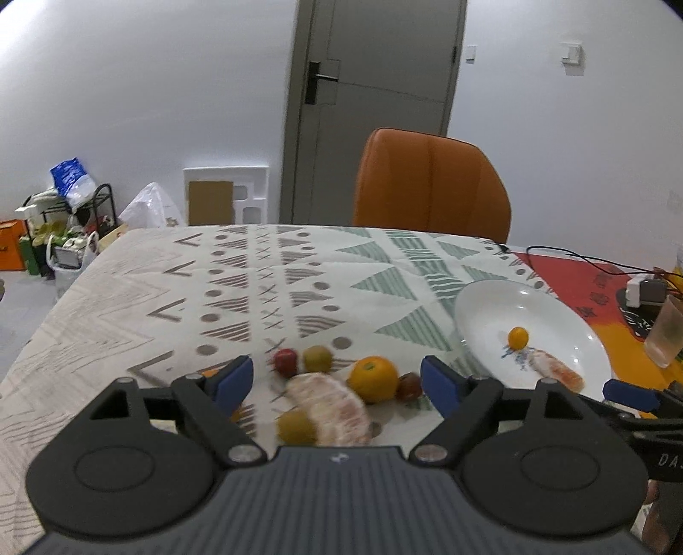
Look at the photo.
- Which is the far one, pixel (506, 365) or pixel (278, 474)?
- pixel (506, 365)
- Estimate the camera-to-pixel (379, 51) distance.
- 1299 mm
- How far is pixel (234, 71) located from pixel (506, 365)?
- 1639 mm
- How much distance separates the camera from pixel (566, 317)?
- 329 mm
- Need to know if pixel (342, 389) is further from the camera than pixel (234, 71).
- no
